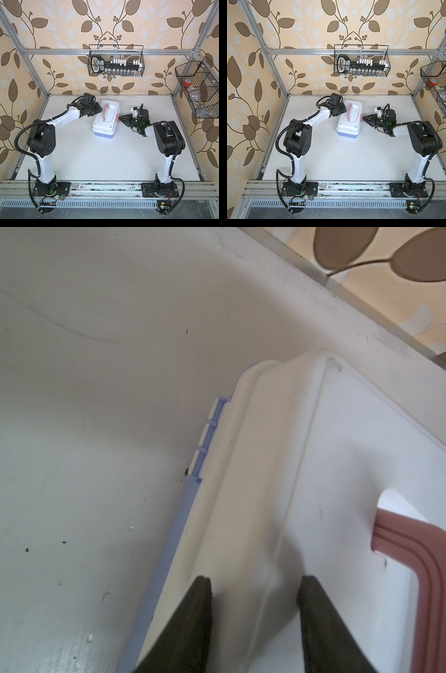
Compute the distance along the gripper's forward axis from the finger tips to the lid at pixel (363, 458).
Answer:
~3.5 centimetres
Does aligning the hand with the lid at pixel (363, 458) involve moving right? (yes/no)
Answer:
Yes
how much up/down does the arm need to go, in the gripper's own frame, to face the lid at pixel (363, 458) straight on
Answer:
Up by 3.5 centimetres
